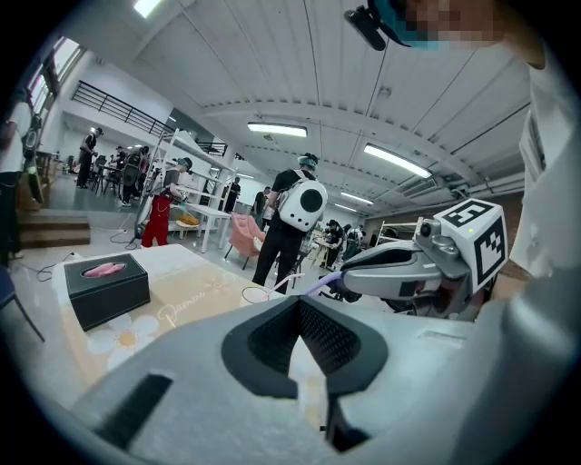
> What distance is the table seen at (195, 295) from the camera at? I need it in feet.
1.2 feet
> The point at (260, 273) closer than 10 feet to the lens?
yes
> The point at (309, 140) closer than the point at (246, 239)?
no
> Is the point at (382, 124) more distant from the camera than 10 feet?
no
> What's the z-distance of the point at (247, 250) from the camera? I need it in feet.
7.2 feet
